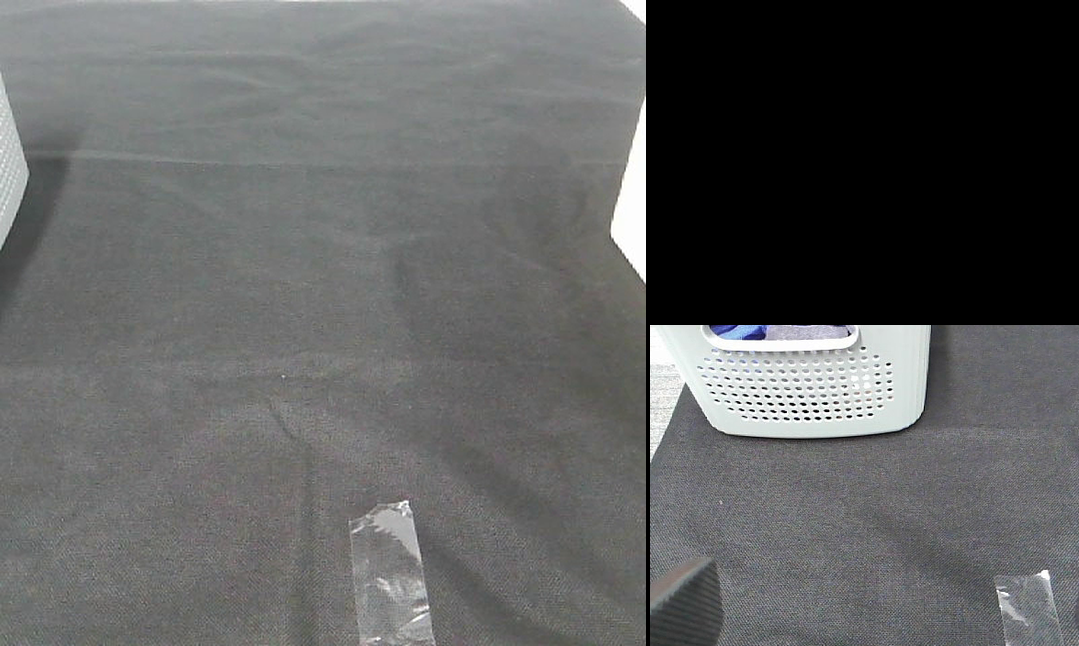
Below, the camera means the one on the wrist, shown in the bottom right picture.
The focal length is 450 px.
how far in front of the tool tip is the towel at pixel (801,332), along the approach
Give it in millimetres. 295
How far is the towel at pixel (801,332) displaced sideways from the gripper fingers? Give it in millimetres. left 77
